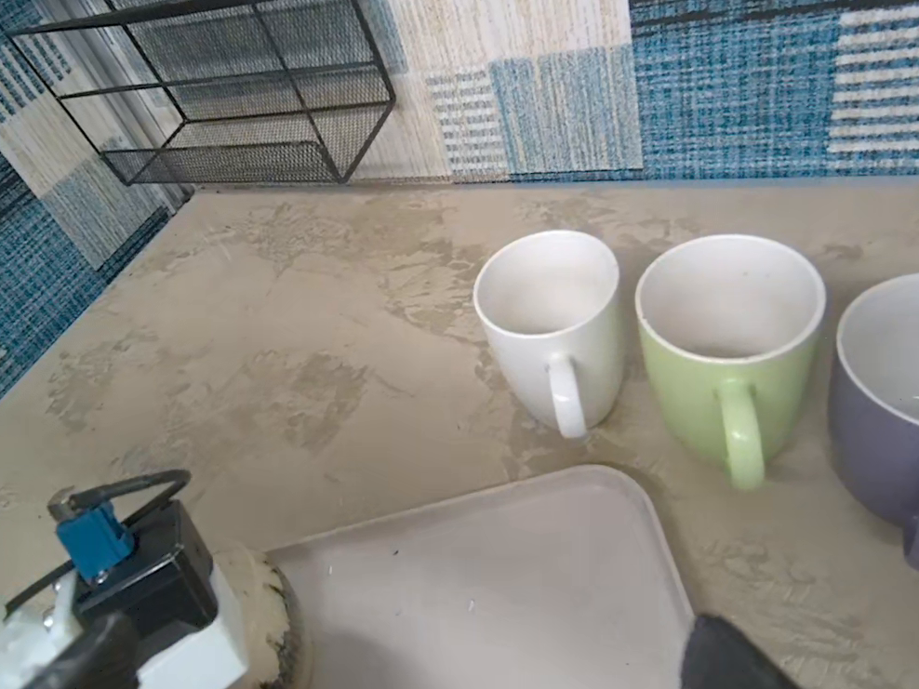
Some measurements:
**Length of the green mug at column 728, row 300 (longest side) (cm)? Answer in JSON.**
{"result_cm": 10.8}

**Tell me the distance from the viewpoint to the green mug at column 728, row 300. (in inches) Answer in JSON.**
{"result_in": 13.6}

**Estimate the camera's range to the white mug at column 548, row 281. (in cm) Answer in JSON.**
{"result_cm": 39.5}

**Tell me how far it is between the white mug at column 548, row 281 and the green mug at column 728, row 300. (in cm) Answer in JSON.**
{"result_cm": 10.2}

